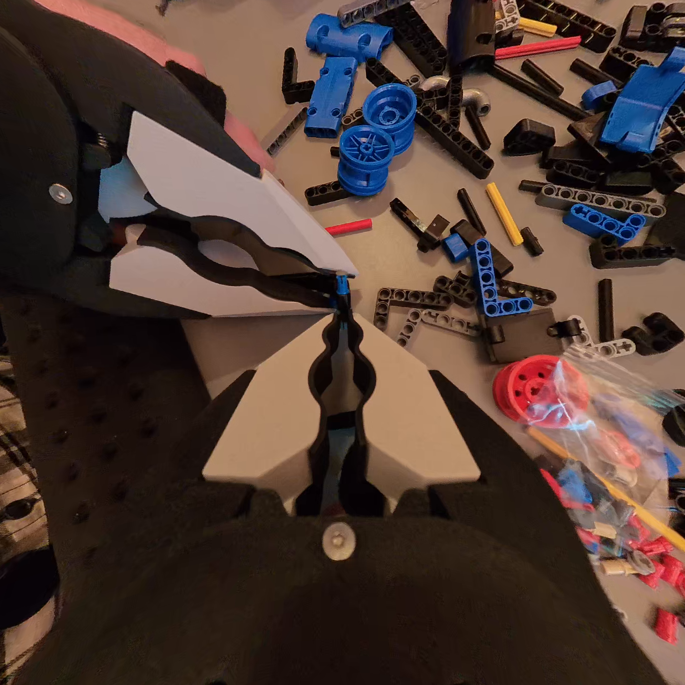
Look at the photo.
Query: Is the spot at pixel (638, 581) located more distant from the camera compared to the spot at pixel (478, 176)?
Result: nope
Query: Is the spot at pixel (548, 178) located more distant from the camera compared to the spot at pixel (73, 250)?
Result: yep
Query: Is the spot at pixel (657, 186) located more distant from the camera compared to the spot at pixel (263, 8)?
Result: nope
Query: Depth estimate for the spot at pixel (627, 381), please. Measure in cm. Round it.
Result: 10 centimetres
